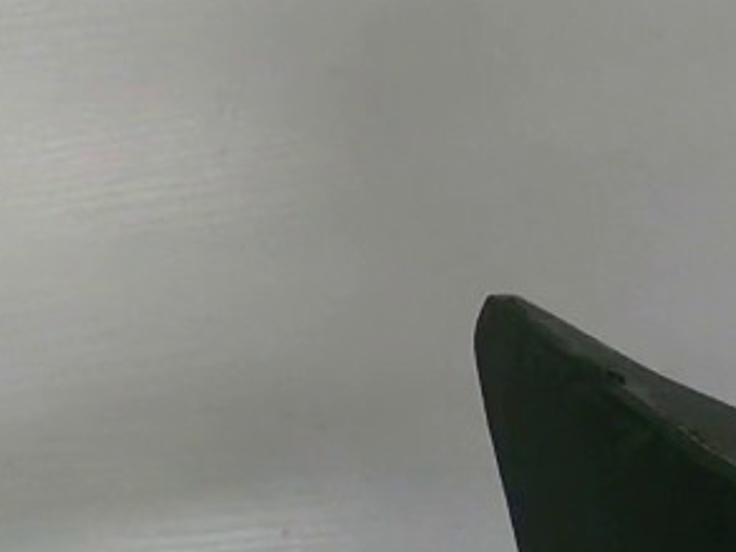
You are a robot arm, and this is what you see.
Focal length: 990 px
**Question:** how far away is the surface at <666, 233> from the camera in this shot
Report lengths in m. Number only.
**Answer:** 0.369

**Question:** How far is the surface at <74, 54> located from the surface at <248, 344> in m? Number only.
**Answer:** 0.122

**Question:** If you measured straight from the surface at <460, 533> to the surface at <18, 273> with a ruler, what would you get in m? Number only.
**Answer:** 0.179

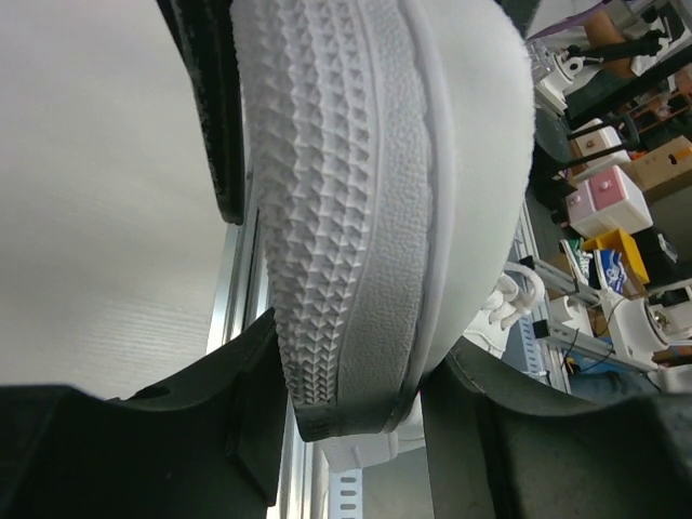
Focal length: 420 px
**Question:** how far away is the surface at <508, 82> from the camera in this shot
Report lengths in m. Number only.
**Answer:** 0.065

**Question:** How far is the surface at <508, 82> located from the surface at <175, 234> in m? Number only.
**Answer:** 0.368

**Question:** If you measured straight from the surface at <329, 288> to the surface at <17, 103> with a ruler, what would you get in m? Number only.
**Answer:** 0.397

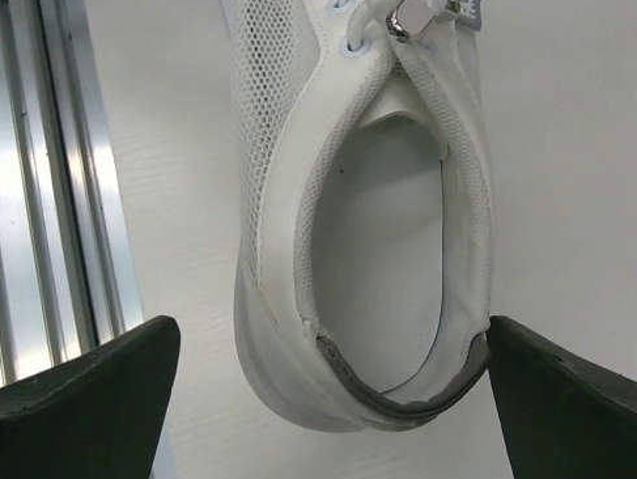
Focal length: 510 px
**Question:** how far away is the surface at <302, 429> from the camera in this shot
Report lengths in m. Number only.
**Answer:** 0.309

**Question:** How far is the surface at <76, 159> located from the surface at <302, 429> in m? Number only.
**Answer:** 0.235

**Question:** If you measured straight from the surface at <580, 463> to the surface at <301, 356> with a ruler, what would you get in m? Number only.
**Answer:** 0.067

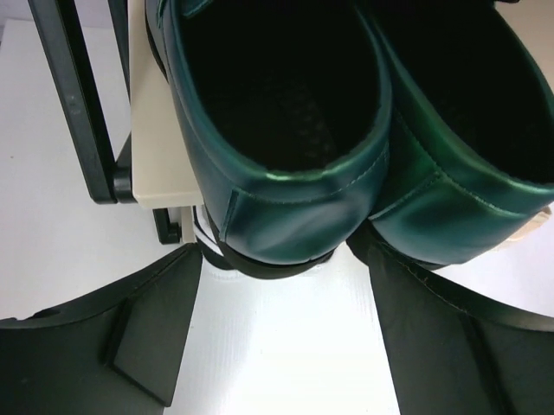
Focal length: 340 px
**Question:** how far away is the surface at <272, 225> from the camera in this shot
Report lengths in m. Number only.
**Answer:** 0.123

**Question:** How far is the surface at <138, 45> located from the surface at <311, 210> in m? Number only.
**Answer:** 0.183

**Question:** If you measured straight from the surface at <173, 329> to the surface at <93, 369> with a ruler, what would you get in m? Number only.
**Answer:** 0.047

